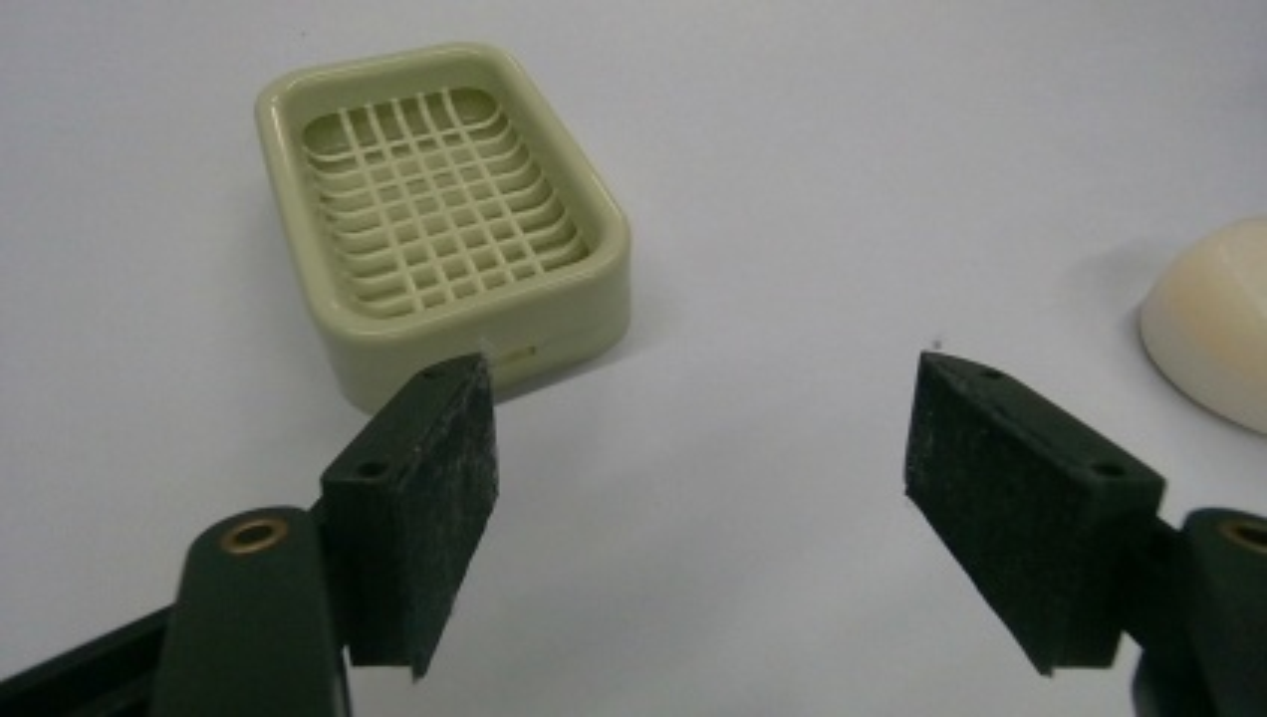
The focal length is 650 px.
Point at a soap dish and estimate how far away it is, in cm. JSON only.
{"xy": [437, 210], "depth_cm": 20.4}
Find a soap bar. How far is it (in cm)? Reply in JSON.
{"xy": [1217, 318], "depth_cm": 18.1}
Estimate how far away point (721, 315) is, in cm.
20.3
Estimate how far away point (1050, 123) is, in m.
0.282
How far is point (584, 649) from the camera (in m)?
0.143
